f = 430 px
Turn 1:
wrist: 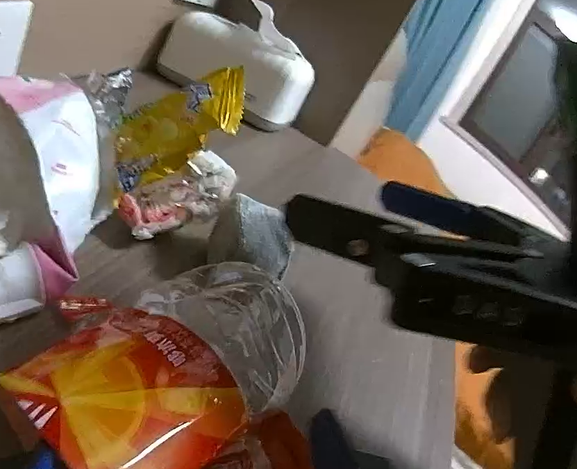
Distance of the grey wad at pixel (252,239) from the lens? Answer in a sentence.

The camera is separated from the grey wad at pixel (252,239) by 0.214 meters.

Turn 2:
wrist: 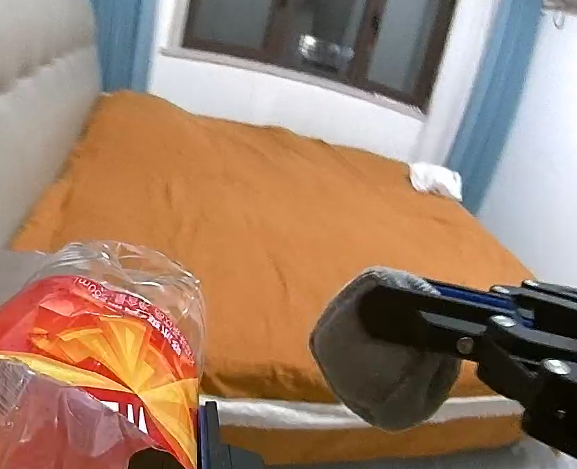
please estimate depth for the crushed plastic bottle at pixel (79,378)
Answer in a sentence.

The picture puts the crushed plastic bottle at pixel (79,378) at a depth of 0.078 meters.

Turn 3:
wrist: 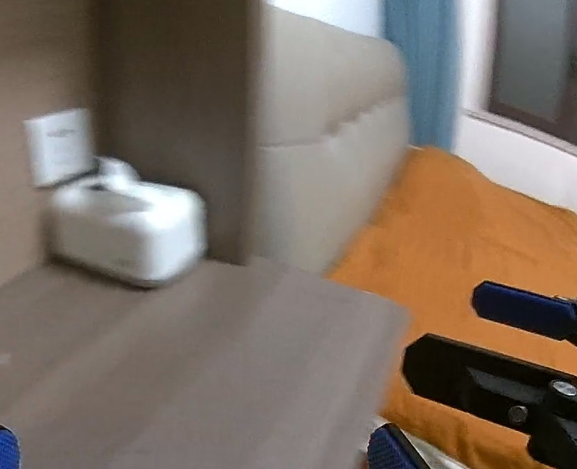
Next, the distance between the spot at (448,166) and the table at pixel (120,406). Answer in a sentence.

As the crow flies, the spot at (448,166) to the table at pixel (120,406) is 1.811 meters.

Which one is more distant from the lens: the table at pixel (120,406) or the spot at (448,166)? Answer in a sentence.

Of the pair the table at pixel (120,406) and the spot at (448,166), the one farther out is the spot at (448,166).

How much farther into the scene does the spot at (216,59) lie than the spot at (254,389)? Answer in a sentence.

The additional distance from the camera to the spot at (216,59), beyond the spot at (254,389), is 0.087 meters.

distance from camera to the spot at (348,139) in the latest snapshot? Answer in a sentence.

The camera's distance to the spot at (348,139) in the latest snapshot comes out to 1.049 meters.

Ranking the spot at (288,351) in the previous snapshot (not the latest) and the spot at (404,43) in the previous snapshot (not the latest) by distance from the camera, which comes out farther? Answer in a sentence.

Between the spot at (404,43) in the previous snapshot (not the latest) and the spot at (288,351) in the previous snapshot (not the latest), the one that lies farther from the camera is the spot at (404,43) in the previous snapshot (not the latest).

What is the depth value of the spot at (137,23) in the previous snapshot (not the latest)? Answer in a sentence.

The estimated depth of the spot at (137,23) in the previous snapshot (not the latest) from the camera is 1.955 meters.

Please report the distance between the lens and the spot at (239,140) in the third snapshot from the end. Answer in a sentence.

By my estimate, the spot at (239,140) in the third snapshot from the end is 0.435 meters from the camera.

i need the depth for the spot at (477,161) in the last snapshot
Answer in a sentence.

The spot at (477,161) in the last snapshot lies at roughly 2.292 meters from the camera.

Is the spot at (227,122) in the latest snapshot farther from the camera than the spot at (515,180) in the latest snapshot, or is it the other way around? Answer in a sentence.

Seen from the camera, of the spot at (227,122) in the latest snapshot and the spot at (515,180) in the latest snapshot the further one is the spot at (515,180) in the latest snapshot.

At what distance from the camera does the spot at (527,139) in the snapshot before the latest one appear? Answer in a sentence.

The z-distance from the camera to the spot at (527,139) in the snapshot before the latest one is 2.473 meters.

